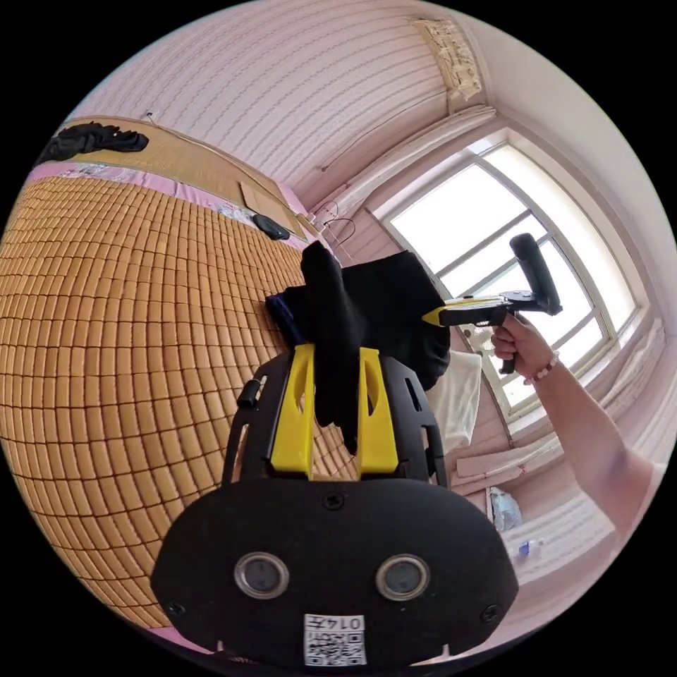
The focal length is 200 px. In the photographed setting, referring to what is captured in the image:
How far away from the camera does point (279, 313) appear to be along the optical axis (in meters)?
0.458
